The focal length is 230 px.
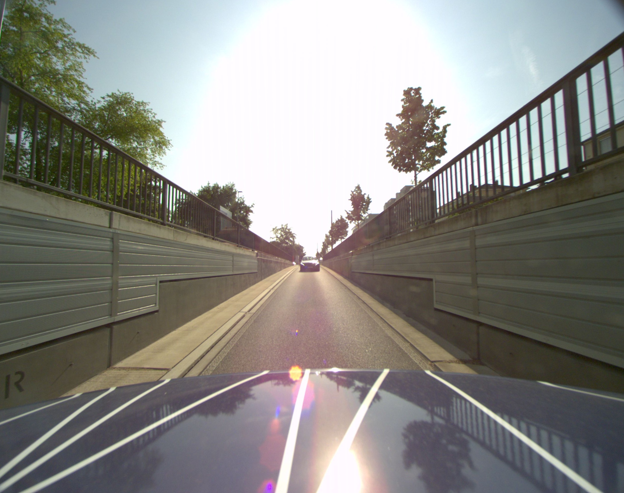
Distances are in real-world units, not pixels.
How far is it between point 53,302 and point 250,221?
148 feet

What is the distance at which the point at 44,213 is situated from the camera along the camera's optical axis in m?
2.38

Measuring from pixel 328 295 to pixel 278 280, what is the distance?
607cm

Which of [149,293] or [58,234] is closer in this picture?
[58,234]

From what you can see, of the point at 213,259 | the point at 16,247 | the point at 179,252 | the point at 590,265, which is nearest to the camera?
the point at 590,265

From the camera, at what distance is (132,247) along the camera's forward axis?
3490mm

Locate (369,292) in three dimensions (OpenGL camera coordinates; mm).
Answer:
(2069, -1688, -8469)

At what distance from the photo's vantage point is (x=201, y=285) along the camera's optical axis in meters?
5.73

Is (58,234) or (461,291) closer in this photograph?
(58,234)

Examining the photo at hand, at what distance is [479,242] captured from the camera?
9.89 feet

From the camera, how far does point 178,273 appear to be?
469 centimetres

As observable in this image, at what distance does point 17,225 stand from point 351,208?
55.2ft

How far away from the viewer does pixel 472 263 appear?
312 centimetres

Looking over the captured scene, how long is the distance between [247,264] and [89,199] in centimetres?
715

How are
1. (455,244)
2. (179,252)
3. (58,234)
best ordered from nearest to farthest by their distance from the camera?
(58,234)
(455,244)
(179,252)

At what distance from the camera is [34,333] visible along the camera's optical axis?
219cm

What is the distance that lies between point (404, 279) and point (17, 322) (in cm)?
580

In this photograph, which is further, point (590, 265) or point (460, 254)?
point (460, 254)

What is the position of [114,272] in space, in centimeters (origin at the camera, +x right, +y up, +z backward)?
(-272, -36, -314)

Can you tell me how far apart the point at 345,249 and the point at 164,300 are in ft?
40.2

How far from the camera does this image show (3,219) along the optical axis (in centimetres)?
205

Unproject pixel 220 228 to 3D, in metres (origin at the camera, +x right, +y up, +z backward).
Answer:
(-3.03, 0.59, -7.63)

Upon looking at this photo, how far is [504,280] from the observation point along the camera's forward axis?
261 centimetres
